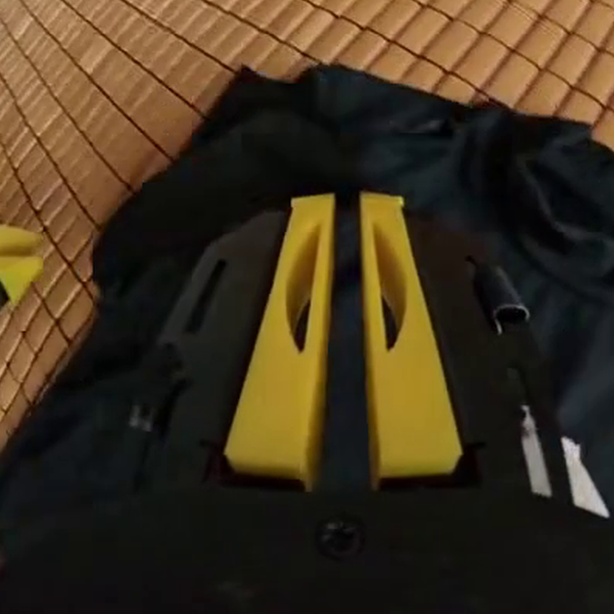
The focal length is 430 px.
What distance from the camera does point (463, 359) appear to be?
75mm

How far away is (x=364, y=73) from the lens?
0.865ft

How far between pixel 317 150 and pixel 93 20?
348 millimetres

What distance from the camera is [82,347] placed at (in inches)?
12.66

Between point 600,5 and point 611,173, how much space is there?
5.69 inches

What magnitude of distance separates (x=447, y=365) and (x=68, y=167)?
404mm

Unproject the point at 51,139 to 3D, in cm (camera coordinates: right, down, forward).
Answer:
(-26.4, -15.4, 37.8)

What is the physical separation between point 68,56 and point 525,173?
47.4 cm

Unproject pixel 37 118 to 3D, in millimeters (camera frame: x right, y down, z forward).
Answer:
(-297, -185, 390)

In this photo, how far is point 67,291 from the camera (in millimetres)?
342

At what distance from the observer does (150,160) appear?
32.7cm

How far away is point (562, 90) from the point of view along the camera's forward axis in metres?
0.229

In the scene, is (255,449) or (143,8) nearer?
(255,449)

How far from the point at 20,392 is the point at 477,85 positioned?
455 millimetres

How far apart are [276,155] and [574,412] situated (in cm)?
24.3

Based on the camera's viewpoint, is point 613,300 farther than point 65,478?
No

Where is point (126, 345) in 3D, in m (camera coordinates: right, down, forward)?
(-0.129, 0.032, 0.303)

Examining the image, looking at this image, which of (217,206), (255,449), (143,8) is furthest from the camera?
(143,8)

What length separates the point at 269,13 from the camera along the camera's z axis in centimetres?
30.2

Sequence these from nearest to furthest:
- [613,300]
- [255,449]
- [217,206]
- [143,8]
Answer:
[255,449] → [613,300] → [217,206] → [143,8]

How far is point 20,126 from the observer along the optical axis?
0.399 m

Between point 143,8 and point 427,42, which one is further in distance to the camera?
point 143,8

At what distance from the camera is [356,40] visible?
27.5 centimetres
